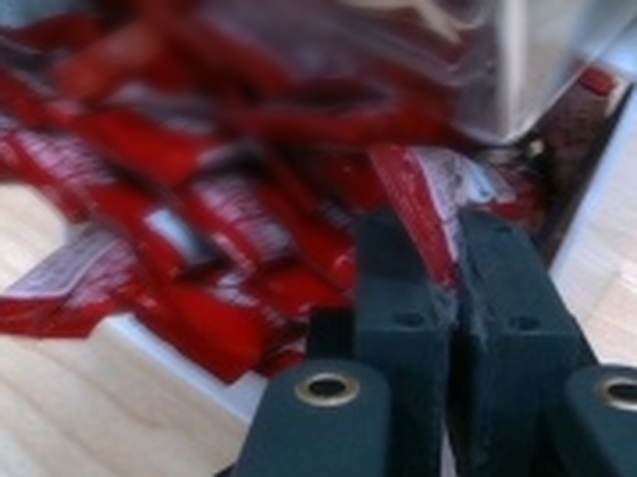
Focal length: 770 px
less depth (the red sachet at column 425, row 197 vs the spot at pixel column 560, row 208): red sachet at column 425, row 197
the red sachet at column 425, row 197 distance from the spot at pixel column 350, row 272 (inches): 1.3
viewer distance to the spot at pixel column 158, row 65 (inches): 4.9
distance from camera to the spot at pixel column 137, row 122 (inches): 5.6
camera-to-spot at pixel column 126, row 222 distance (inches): 5.4
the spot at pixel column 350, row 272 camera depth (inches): 5.2
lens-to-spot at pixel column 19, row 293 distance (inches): 5.3
